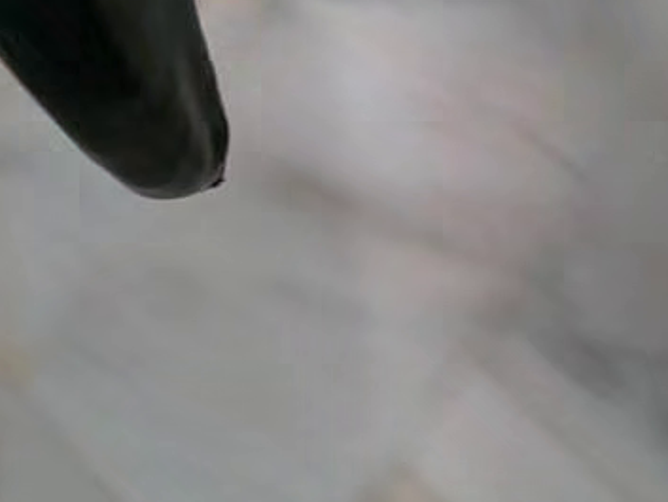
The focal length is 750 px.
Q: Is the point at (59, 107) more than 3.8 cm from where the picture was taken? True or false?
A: true
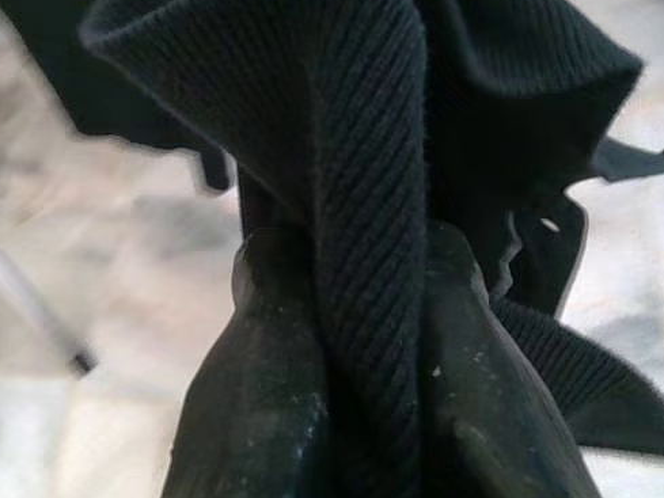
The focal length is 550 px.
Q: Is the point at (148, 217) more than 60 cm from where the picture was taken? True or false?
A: true
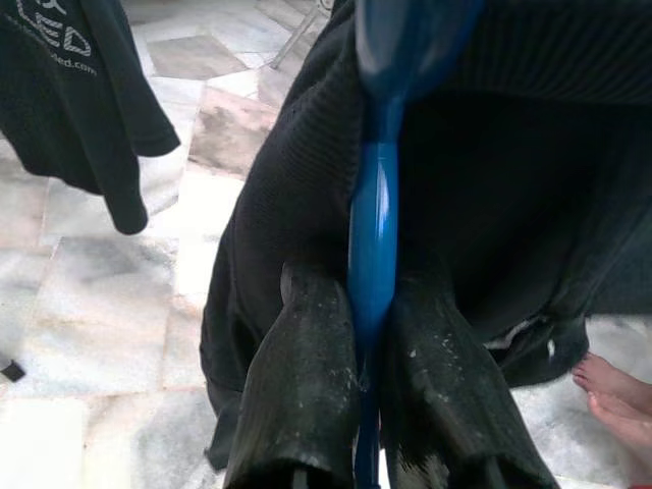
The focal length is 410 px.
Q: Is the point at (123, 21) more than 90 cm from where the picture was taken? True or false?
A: false
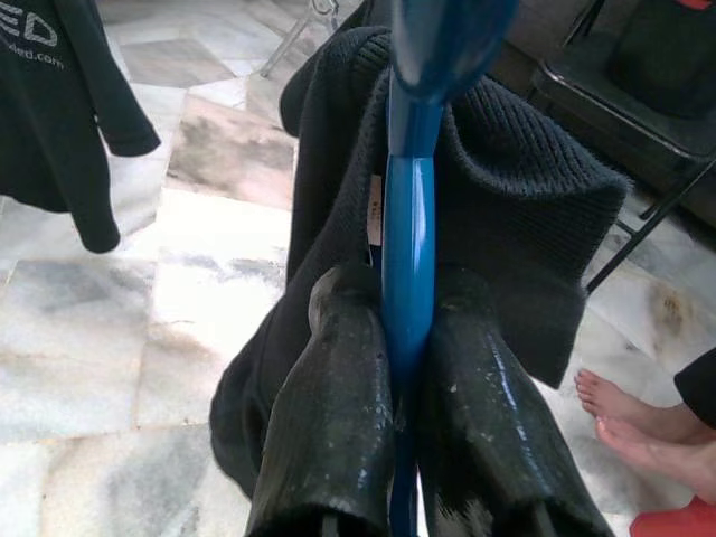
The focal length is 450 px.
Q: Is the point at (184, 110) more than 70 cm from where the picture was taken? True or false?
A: true
